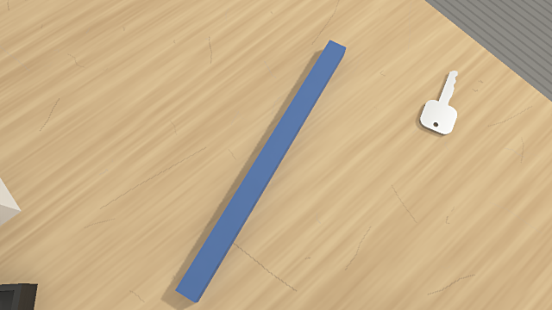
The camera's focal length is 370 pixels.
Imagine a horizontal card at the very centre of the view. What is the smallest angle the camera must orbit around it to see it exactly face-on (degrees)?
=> 20
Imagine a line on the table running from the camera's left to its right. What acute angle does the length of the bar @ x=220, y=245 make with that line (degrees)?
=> 61
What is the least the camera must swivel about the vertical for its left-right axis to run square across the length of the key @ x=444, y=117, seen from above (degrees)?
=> 25
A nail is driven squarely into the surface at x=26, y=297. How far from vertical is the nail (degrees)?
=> 90
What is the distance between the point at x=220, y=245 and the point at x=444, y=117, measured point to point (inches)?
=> 8
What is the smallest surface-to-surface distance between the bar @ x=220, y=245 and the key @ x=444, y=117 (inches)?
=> 3
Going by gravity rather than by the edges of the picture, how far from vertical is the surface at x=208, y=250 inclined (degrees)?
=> 90
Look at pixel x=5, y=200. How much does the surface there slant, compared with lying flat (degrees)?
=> 90
